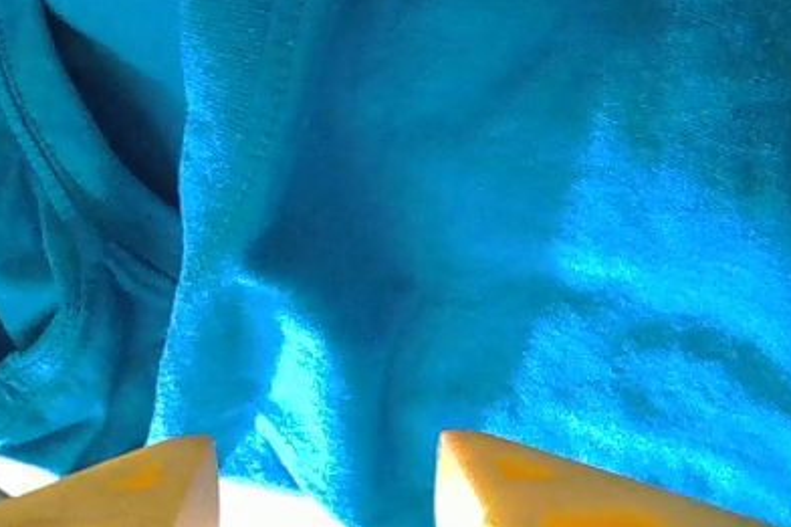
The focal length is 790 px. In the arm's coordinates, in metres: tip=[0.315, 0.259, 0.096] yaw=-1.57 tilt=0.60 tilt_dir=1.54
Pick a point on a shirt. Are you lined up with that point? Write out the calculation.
Shirt: pixel (475, 194)
Where the gripper would land if it went straight down: (523, 252)
Error right in the picture ≈ -0.010 m
Error up in the picture ≈ 0.009 m
Picture right, in the arm's axes = (cos(yaw), sin(yaw)) = (cos(-1.57), sin(-1.57)) = (0.001, -1.000)
Picture up, in the arm's axes = (-sin(yaw), cos(yaw)) = (1.000, 0.001)
Move = error right · picture right + error up · picture up = -0.010 · (0.001, -1.000) + 0.009 · (1.000, 0.001) = (0.009, 0.010) m
New position = tip + move = (0.315, 0.259) + (0.009, 0.010) = (0.324, 0.269) m
Distance to move = √(0.009² + 0.010²) = 0.013 m
Lined up (within 0.02 m)? 0.013 < 0.02, so yes
